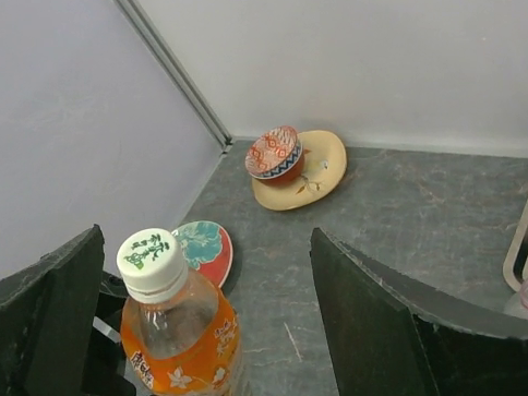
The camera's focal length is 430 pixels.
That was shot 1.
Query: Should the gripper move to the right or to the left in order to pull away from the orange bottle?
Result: right
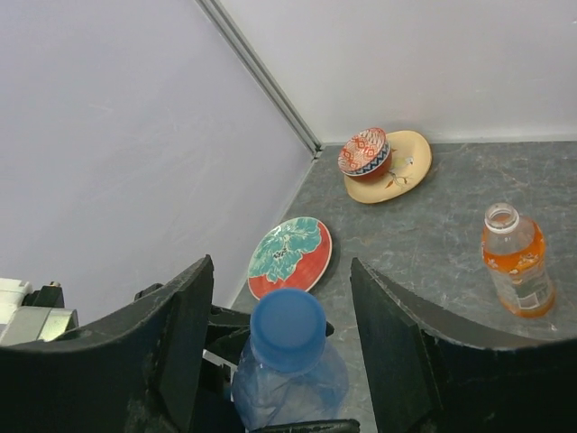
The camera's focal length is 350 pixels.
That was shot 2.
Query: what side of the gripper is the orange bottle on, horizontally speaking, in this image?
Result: right
